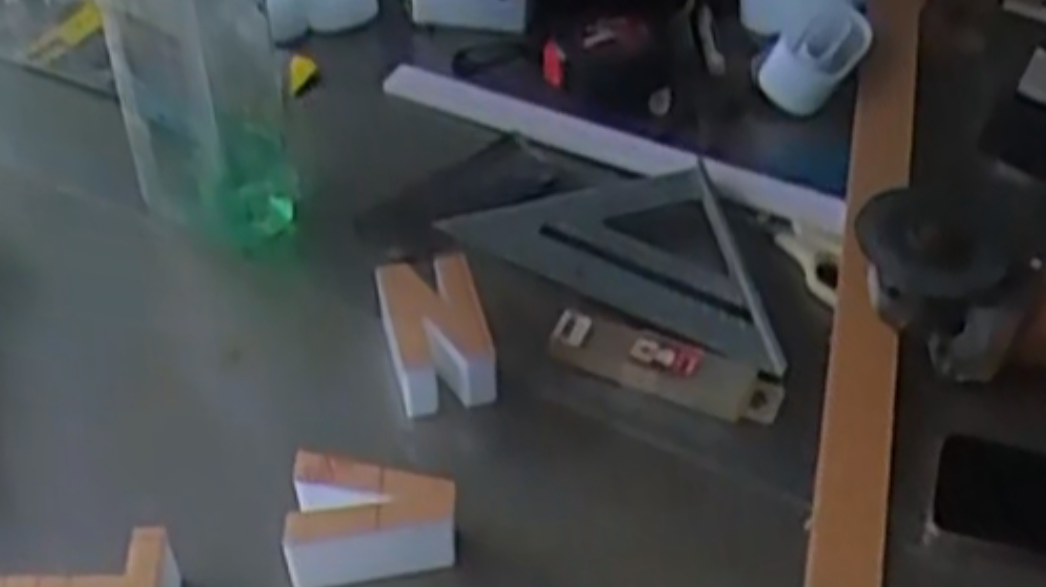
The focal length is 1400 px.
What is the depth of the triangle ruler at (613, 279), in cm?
85.0
